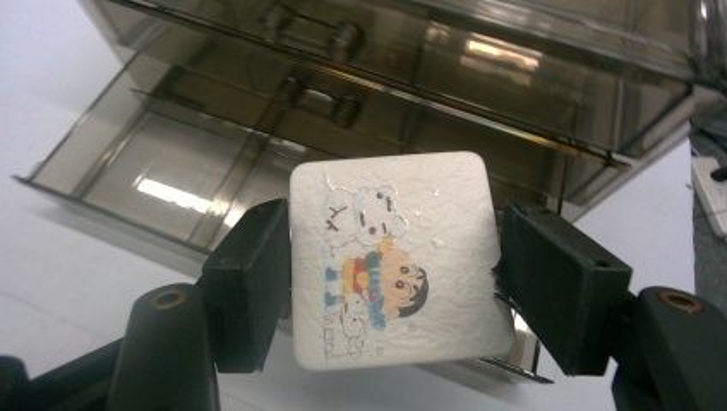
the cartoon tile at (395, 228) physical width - 4.7 centimeters
